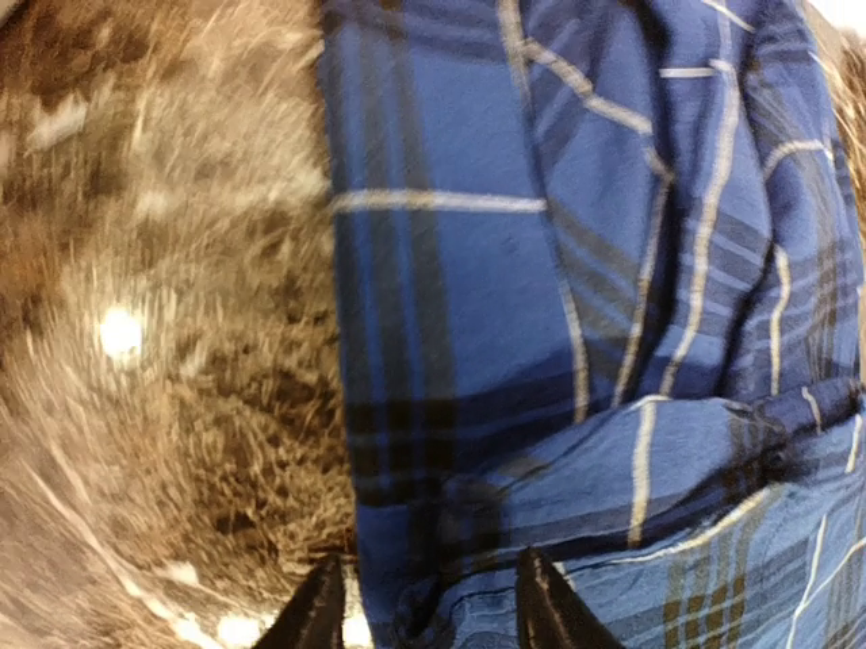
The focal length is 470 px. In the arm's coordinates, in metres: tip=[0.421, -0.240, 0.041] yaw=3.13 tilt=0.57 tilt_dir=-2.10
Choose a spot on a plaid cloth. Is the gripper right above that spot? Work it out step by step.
Plaid cloth: at (600, 264)
Spot straight below the gripper: (424, 561)
Gap right in the picture ~ 0.049 m
Gap up in the picture ~ 0.071 m
Picture right, in the arm's axes = (cos(yaw), sin(yaw)) = (cos(3.13), sin(3.13)) = (-1.000, 0.012)
Picture up, in the arm's axes = (-sin(yaw), cos(yaw)) = (-0.012, -1.000)
Move = gap right * picture right + gap up * picture up = 0.049 * (-1.000, 0.012) + 0.071 * (-0.012, -1.000) = (-0.050, -0.070) m
Target = tip + move = (0.421, -0.240) + (-0.050, -0.070) = (0.371, -0.310) m
Length of the move = sqrt((-0.050)**2 + (-0.070)**2) = 0.086 m
Lined up (within 0.02 m)? 0.086 >= 0.02, so no
